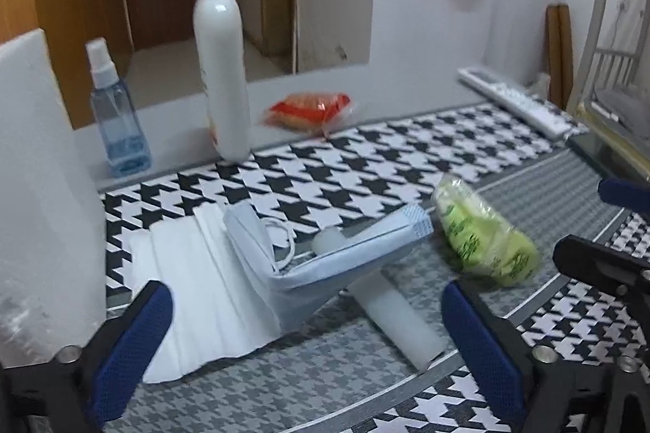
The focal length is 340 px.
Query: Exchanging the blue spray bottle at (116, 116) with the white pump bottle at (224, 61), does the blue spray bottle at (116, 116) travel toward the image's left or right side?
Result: Right
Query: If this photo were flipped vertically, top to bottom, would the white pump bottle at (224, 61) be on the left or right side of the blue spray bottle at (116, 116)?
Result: Right
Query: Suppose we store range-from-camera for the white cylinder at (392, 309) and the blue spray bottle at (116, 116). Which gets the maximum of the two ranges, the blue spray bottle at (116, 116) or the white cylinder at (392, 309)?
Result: The blue spray bottle
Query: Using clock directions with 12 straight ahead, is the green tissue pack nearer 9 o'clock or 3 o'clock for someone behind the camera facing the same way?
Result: 3 o'clock
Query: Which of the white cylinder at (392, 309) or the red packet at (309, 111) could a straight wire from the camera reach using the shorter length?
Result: The white cylinder
